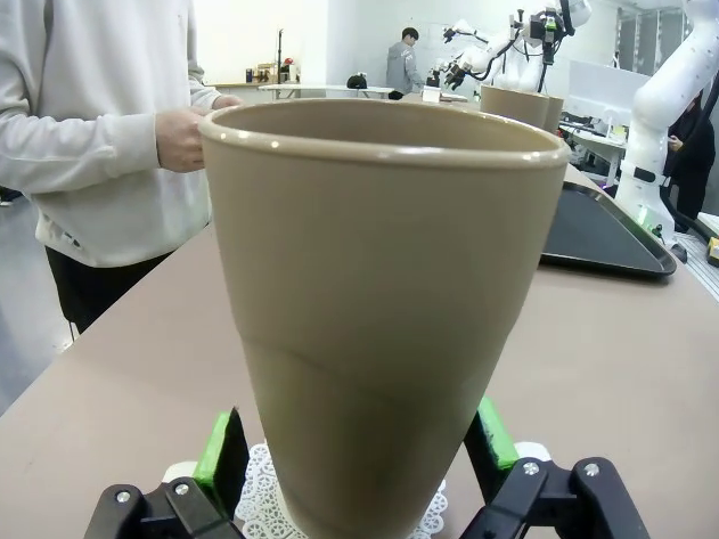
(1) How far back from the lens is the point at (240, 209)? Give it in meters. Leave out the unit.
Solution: 0.070
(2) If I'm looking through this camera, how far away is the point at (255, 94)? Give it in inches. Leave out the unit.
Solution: 156.7
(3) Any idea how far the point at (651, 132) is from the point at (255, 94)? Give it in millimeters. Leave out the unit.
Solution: 3973
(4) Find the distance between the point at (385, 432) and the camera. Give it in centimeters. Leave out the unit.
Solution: 8.7
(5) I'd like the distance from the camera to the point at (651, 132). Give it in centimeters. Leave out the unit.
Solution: 76.1
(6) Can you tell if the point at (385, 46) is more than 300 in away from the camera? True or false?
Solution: false
